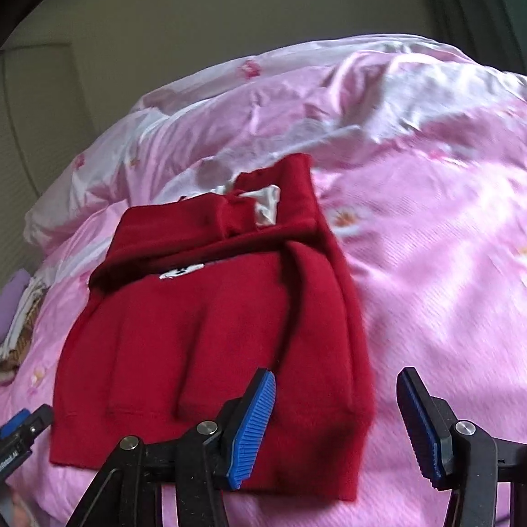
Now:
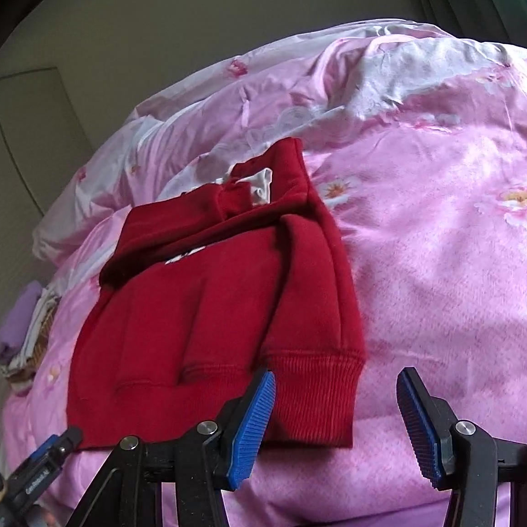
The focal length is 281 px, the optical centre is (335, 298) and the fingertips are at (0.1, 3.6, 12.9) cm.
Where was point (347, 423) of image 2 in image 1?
[351, 475]
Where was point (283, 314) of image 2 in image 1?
[290, 362]
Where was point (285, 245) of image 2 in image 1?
[292, 278]
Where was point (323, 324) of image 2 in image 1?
[334, 381]
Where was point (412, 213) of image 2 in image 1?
[426, 257]
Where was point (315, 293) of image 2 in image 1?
[324, 341]
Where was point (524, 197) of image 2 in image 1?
out of view
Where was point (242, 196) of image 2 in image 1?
[246, 213]
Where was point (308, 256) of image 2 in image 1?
[316, 295]
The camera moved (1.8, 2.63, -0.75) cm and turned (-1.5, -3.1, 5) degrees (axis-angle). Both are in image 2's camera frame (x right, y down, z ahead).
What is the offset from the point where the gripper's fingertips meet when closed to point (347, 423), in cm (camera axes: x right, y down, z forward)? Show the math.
Match in image 1: (351, 475)
Lens distortion: too large to triangulate
Depth ≈ 13.0 cm
Right of the camera ≈ 0.6 cm
Down from the camera ≈ 6.2 cm
From the fingertips = (right, down, depth) - fingertips = (0.6, 6.2, 13.0) - (0.1, 3.6, 12.9) = (0.5, 2.6, 0.1) cm
If I closed now, would that point be between the fingertips? no
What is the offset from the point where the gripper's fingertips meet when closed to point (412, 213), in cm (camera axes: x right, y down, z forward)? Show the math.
Match in image 1: (426, 257)
Lens distortion: too large to triangulate
Depth ≈ 22.4 cm
Right of the camera ≈ 6.4 cm
Down from the camera ≈ -7.2 cm
From the fingertips = (right, down, depth) - fingertips = (6.4, -7.2, 22.4) - (0.1, 3.6, 12.9) = (6.3, -10.8, 9.5) cm
If I closed now, would that point be between the fingertips? no
